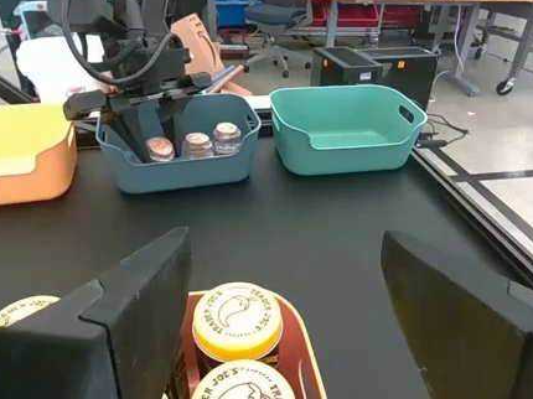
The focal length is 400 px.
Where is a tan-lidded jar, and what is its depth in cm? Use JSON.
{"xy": [237, 326], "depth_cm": 21.3}
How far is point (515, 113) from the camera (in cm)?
304.8
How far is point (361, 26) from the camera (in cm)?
409.4
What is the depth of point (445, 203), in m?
0.505
